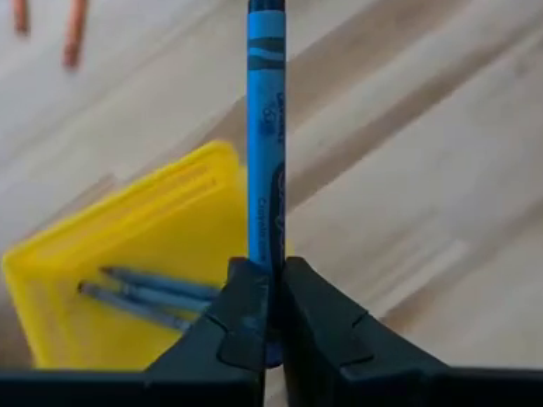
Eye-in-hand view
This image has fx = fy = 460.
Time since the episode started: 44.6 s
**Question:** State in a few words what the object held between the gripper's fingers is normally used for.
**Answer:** Drawing and coloring

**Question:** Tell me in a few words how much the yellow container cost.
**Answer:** Can't tell from the photo

**Question:** Guess how far the yellow basket at 131,247 is from the lens. Answer in cm. Digits only.
**Answer:** 30.6

**Question:** Distance of the yellow basket at 131,247 relative to the blue crayon at 265,115, in cm? Digits only.
**Answer:** 23.6

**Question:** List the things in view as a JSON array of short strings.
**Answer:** ["blue crayon", "black gripper", "yellow basket", "crayons in the basket", "orange crayons", "wooden surface"]

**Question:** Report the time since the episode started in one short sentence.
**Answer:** The episode started 44.6 s ago.

**Question:** which one is more distant point 206,31 or the blue crayon at 265,115
**Answer:** point 206,31

